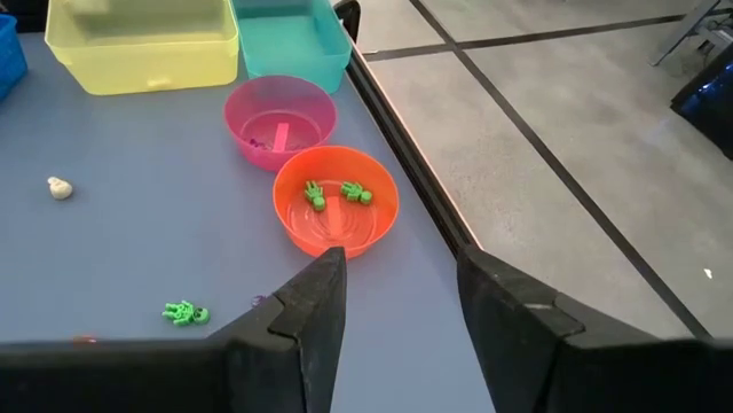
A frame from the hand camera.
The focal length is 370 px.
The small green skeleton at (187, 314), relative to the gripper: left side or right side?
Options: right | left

left

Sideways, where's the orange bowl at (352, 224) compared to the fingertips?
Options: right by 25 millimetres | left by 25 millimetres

left by 25 millimetres

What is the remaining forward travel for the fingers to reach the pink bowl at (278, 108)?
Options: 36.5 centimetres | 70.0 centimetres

36.5 centimetres

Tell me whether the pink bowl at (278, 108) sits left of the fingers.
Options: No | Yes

Yes

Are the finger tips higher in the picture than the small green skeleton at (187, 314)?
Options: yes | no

yes

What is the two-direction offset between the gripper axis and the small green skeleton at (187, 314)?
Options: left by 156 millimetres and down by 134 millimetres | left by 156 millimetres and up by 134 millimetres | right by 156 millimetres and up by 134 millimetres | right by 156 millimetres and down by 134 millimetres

left by 156 millimetres and down by 134 millimetres

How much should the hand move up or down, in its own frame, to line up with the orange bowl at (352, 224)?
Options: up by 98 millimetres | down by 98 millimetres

down by 98 millimetres

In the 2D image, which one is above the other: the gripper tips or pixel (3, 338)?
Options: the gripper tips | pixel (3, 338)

the gripper tips

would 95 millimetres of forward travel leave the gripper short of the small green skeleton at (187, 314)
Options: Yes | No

Yes

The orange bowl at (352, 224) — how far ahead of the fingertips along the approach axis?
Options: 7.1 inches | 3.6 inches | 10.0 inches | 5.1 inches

10.0 inches

